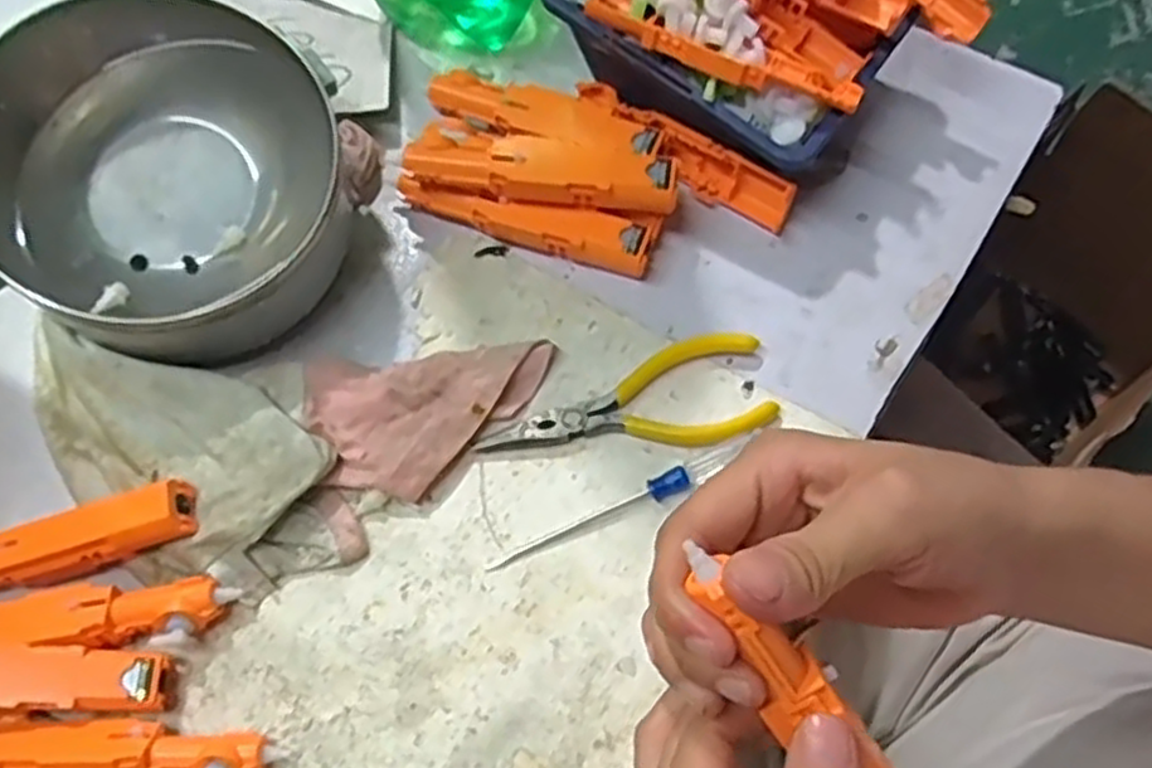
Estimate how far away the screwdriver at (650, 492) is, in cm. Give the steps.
Edge pixels: (493, 571), (719, 449)
Real size across the view ≈ 10.7 cm
Size in pixels = √((719 - 493)² + (571 - 449)²) = 257 px
Focal length ≈ 880 px
Depth = focal length · real size / size in pixels = 880 · 10.7 / 257 = 36.6 cm
